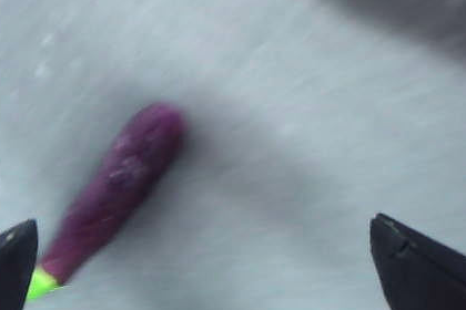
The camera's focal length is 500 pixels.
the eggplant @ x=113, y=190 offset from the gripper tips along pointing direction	8 in
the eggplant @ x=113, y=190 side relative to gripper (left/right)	left
